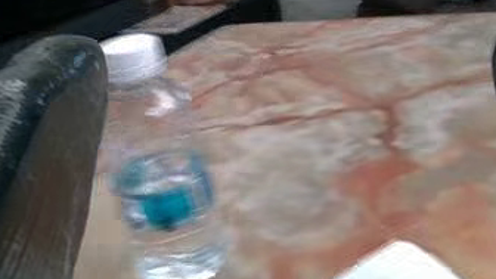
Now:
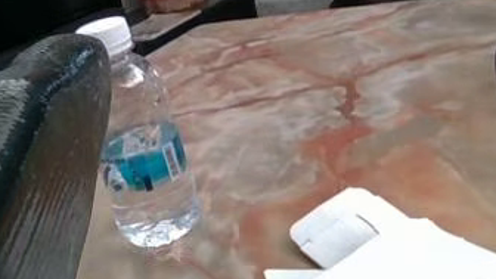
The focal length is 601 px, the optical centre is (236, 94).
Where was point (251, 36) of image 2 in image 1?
[280, 42]
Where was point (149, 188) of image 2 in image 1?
[171, 228]
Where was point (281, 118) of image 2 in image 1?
[314, 143]
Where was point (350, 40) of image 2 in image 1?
[387, 56]
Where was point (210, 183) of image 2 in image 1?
[236, 216]
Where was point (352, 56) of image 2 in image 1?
[390, 75]
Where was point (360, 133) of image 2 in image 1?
[404, 169]
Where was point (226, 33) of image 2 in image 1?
[253, 37]
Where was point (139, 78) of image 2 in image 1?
[164, 105]
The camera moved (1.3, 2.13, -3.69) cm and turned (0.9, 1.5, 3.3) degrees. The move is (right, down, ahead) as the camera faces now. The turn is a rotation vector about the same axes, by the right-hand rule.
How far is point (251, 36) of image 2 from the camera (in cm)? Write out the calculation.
In image 1: (280, 42)
Lens distortion: small
Without the rotation = (280, 42) rotated by (-0.9, -1.5, -3.3) degrees = (261, 50)
Shift in y = 50 - 36 = 14 px
Pixels from centre = 50 - 94 = -44 px
Depth = (focal length · move down - pixels from centre · move ahead) / shift = (601 · 2.13 - (-44) · (-3.69)) / 14 = (1280.13 - 162.36) / 14 = 1117.77 / 14 = 79.8 cm
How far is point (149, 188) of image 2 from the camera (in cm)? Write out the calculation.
In image 1: (171, 228)
Lens distortion: small
Without the rotation = (171, 228) rotated by (-0.9, -1.5, -3.3) degrees = (163, 242)
Shift in y = 242 - 188 = 54 px
Pixels from centre = 242 - 94 = 148 px
Depth = (focal length · move down - pixels from centre · move ahead) / shift = (601 · 2.13 - 148 · (-3.69)) / 54 = (1280.13 - (-546.12)) / 54 = 1826.25 / 54 = 33.8 cm
